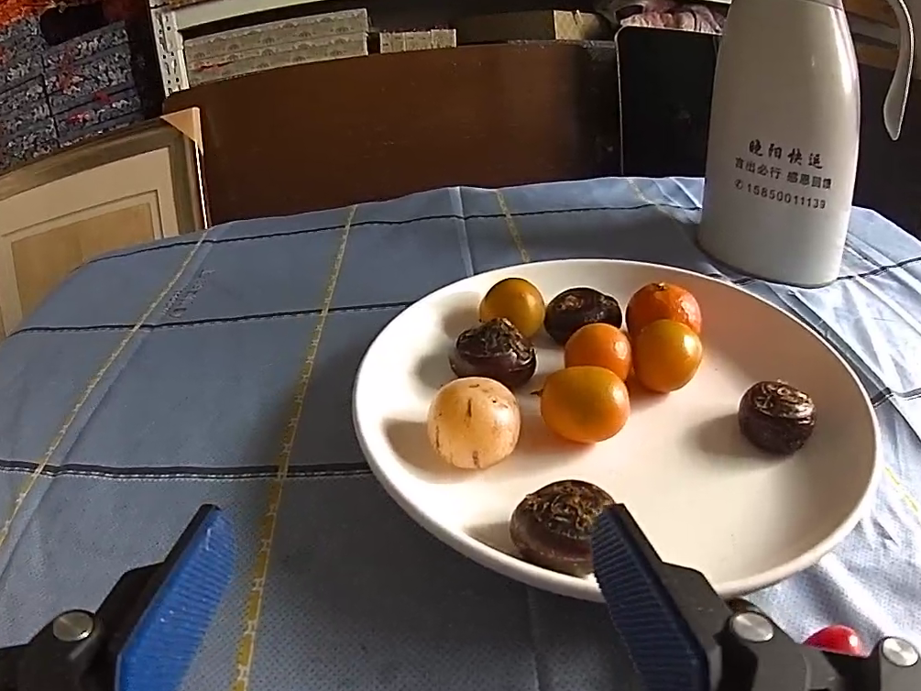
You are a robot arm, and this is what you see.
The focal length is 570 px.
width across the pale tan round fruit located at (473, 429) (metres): 0.040
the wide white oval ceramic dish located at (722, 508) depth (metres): 0.210
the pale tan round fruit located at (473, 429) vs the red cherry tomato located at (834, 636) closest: red cherry tomato
